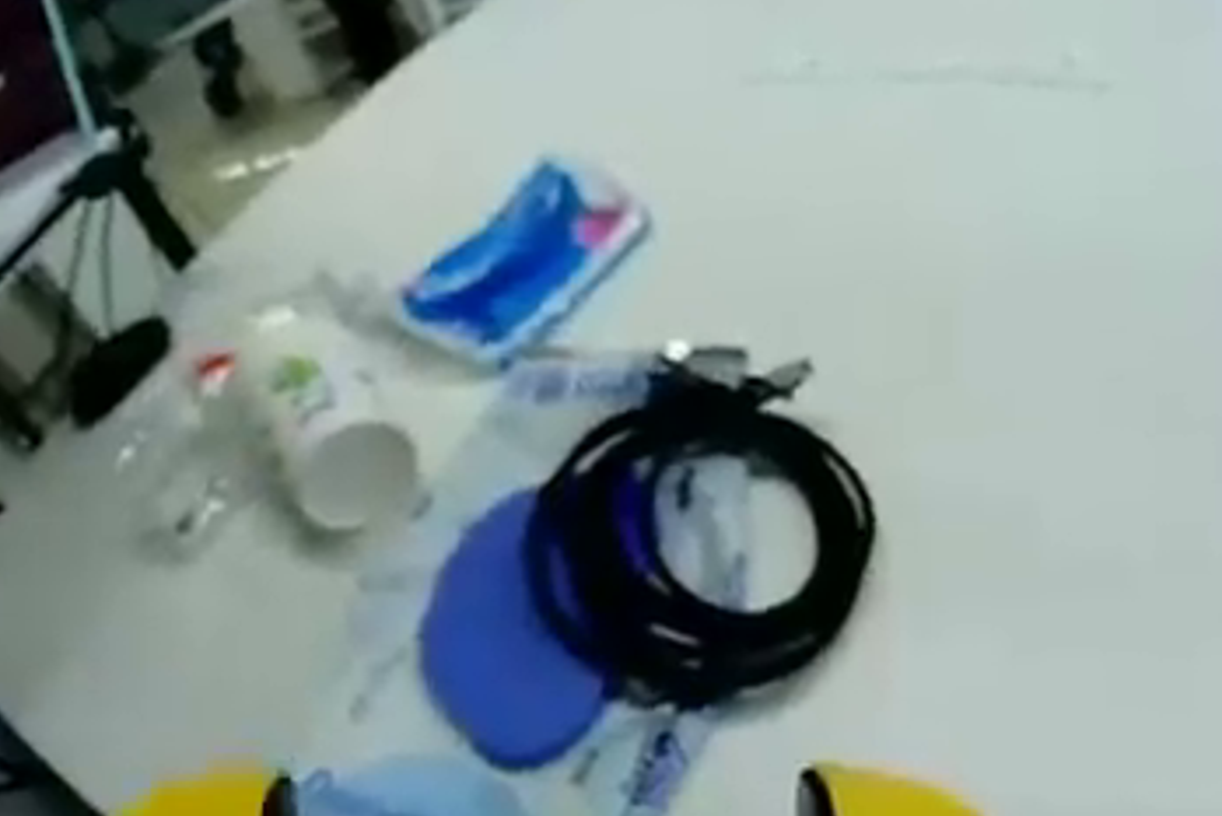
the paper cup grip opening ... 4.5 cm
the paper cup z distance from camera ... 29.2 cm
